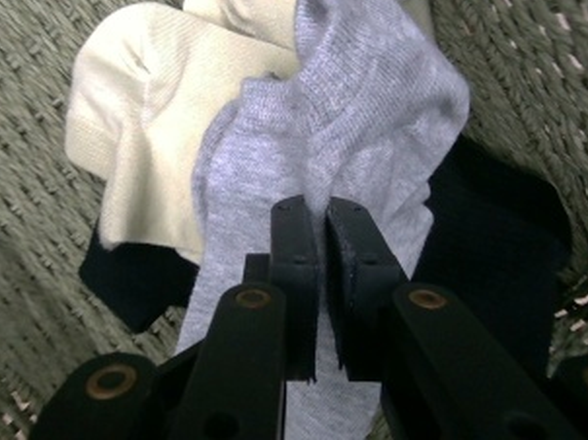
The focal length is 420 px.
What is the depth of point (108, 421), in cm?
4.8
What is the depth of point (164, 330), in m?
0.19
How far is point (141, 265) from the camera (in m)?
0.15
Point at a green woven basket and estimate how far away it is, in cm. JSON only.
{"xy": [565, 45], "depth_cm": 12.9}
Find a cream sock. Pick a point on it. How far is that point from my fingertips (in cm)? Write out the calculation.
Where the fingertips would meet: at (311, 230), depth ≈ 11.2 cm
Cream sock: at (164, 65), depth ≈ 15.3 cm
Ahead = object depth - fingertip depth = 15.3 - 11.2 = 4.1 cm
Right of the fingertips ≈ -5.0 cm
Down from the fingertips ≈ -5.8 cm
Straight-line distance = sqrt(ahead^2 + right^2 + down^2) = sqrt(4.1^2 + (-5.0)^2 + (-5.8)^2) = 8.7 cm
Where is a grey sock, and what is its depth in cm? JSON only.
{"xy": [345, 131], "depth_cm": 10.8}
